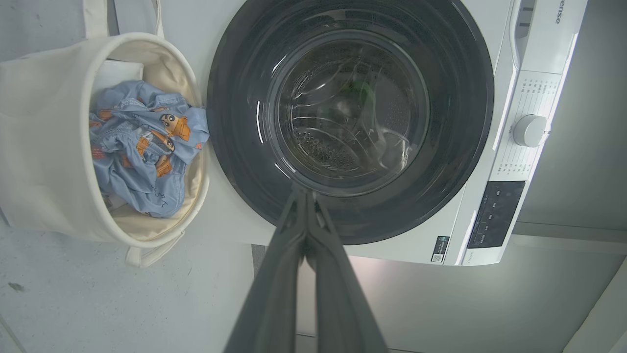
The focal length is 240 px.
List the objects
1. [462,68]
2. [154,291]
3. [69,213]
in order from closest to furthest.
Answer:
[69,213]
[462,68]
[154,291]

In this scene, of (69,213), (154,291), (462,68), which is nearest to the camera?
(69,213)

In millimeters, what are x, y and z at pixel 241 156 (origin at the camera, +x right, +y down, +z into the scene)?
(-140, -29, 470)

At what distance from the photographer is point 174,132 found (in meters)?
0.350

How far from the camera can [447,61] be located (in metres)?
0.380

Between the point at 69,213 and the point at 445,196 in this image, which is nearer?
the point at 69,213

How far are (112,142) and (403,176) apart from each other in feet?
1.506

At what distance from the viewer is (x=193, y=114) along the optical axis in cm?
39.3

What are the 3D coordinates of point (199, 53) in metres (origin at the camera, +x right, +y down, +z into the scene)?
(-0.207, -0.215, 0.433)

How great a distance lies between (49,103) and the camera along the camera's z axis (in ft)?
0.768

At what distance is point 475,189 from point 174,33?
646mm

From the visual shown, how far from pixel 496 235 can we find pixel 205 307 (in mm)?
1051

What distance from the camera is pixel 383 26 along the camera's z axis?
399mm

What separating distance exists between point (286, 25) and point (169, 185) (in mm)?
327

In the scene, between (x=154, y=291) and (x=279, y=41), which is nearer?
(x=279, y=41)

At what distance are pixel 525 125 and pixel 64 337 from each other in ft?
3.187

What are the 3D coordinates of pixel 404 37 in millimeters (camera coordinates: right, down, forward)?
(153, -225, 398)

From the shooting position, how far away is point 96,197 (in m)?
0.247

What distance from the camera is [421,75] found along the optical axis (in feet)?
1.375

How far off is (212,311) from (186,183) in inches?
33.56

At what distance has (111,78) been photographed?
0.323 meters

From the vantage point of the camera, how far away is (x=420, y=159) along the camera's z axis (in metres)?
0.444

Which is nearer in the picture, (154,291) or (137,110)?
(137,110)
